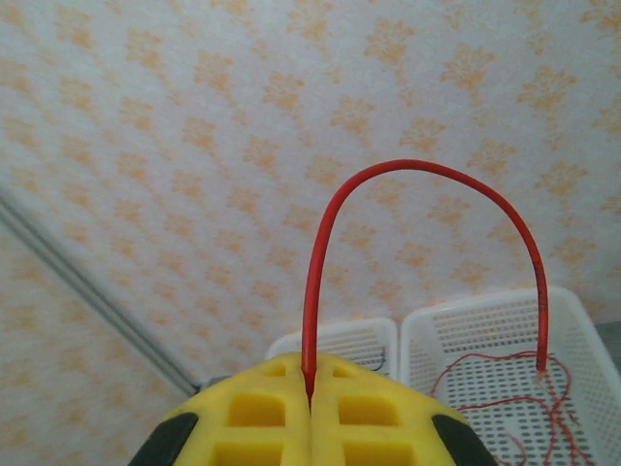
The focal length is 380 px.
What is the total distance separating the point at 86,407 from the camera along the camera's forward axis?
732 millimetres

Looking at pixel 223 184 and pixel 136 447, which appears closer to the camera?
pixel 223 184

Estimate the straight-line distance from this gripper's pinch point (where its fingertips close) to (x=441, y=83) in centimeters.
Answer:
43.5

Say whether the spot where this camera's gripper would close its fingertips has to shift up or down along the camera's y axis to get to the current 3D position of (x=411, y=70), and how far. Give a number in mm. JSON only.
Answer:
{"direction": "up", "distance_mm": 222}

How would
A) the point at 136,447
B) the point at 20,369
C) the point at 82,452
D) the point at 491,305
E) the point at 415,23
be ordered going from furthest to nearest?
the point at 136,447, the point at 82,452, the point at 20,369, the point at 491,305, the point at 415,23

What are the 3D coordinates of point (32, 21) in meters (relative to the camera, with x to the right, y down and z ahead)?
(-0.371, -0.273, 0.495)

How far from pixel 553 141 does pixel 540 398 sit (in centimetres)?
36.9

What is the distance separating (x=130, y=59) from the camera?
499mm

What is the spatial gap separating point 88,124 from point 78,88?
54 millimetres

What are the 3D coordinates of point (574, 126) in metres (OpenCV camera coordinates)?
(0.309, -0.122, 0.445)

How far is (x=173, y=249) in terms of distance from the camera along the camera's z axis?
2.284 ft

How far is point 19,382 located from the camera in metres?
0.65

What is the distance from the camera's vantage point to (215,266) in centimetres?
70.2

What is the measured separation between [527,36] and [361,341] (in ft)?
1.77

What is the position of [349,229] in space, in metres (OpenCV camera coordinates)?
(0.055, 0.000, 0.595)

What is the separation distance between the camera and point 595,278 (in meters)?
0.56

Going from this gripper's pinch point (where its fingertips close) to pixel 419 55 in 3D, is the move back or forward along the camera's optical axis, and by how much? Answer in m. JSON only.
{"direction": "forward", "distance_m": 0.339}

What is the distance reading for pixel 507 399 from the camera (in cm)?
56.9

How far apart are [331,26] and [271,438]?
1.507ft

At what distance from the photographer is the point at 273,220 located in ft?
2.02

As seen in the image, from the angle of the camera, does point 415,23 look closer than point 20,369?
Yes

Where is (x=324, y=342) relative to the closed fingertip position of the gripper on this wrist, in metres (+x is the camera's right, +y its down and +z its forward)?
(0.019, 0.184, 0.647)

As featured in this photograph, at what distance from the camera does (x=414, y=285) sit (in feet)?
2.10

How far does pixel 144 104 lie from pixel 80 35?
110 millimetres

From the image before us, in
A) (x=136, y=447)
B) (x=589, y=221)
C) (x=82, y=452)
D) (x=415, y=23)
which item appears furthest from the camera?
(x=136, y=447)

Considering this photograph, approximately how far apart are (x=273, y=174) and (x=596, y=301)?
53.7cm

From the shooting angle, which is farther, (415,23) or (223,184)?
(223,184)
